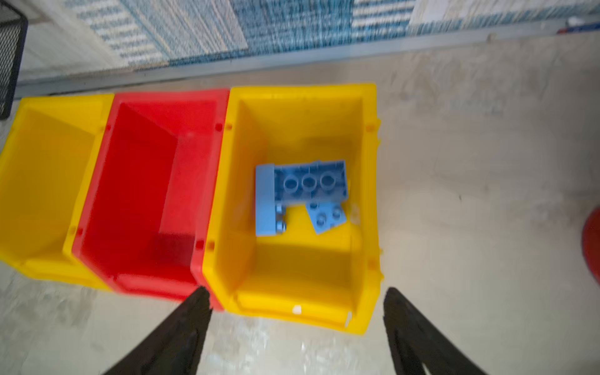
- Would the red bin at 140,237 need to move right to be level horizontally with the gripper, the gripper staying put? Write 1 for yes and 0 for no.
- 1
- Taking the red bin at 140,237 as the fixed target, in which direction, right or left, must the yellow bin at 301,276 travel within the frame?
- Left.
